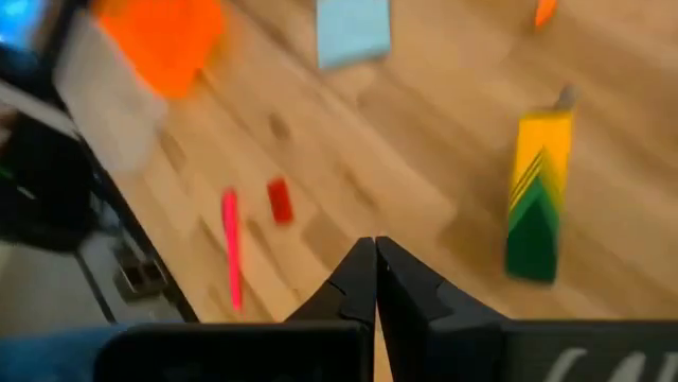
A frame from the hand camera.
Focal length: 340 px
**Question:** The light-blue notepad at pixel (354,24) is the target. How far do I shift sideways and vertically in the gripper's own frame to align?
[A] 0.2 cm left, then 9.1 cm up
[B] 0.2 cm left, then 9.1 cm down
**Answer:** A

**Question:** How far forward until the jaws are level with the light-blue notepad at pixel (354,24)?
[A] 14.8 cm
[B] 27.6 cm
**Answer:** B

